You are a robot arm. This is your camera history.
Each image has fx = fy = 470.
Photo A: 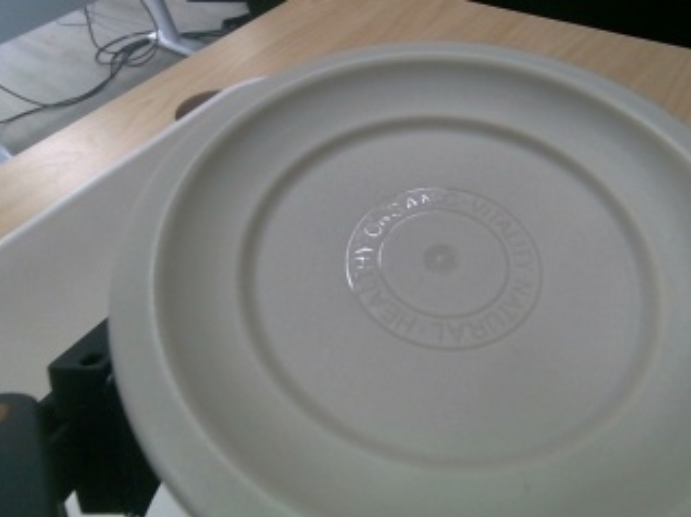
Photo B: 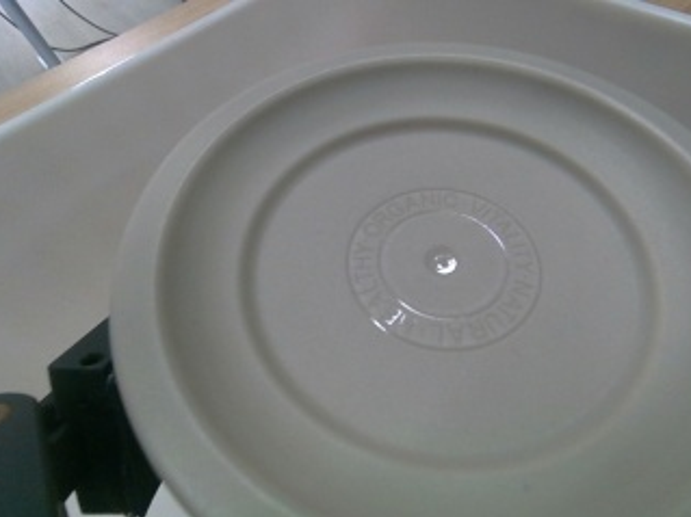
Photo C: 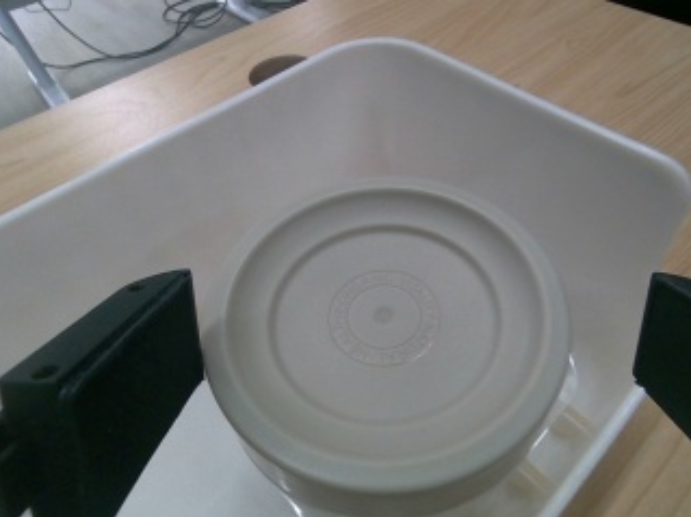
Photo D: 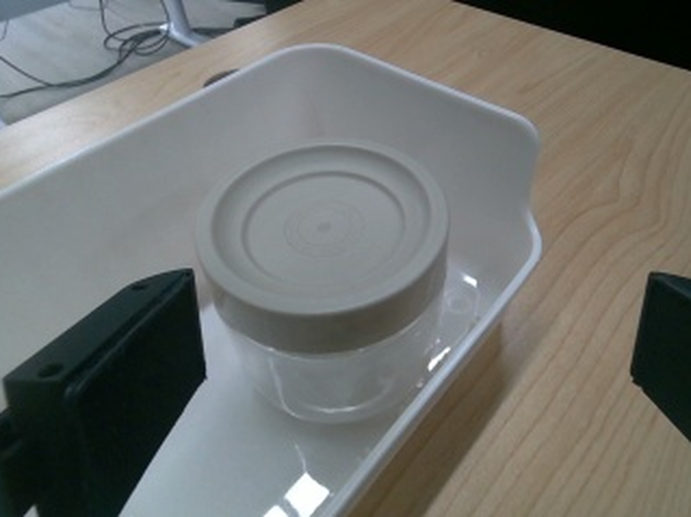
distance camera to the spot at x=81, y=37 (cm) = 189.6
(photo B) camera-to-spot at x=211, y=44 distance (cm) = 11.8
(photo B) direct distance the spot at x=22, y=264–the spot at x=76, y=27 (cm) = 197.5
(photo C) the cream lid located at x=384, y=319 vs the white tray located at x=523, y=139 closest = cream lid
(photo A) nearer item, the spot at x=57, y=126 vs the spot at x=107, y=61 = spot at x=57, y=126
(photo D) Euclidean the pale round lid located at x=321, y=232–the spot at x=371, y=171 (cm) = 3.0
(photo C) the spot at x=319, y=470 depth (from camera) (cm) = 8.1
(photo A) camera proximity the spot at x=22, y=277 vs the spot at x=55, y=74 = spot at x=22, y=277
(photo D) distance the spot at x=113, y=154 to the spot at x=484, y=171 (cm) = 14.6
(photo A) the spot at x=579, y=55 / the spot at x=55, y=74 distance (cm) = 198.5
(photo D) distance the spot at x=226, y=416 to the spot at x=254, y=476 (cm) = 2.9
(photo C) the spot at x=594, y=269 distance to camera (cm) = 15.3
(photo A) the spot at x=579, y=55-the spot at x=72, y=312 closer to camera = spot at x=72, y=312
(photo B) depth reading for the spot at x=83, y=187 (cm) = 11.7
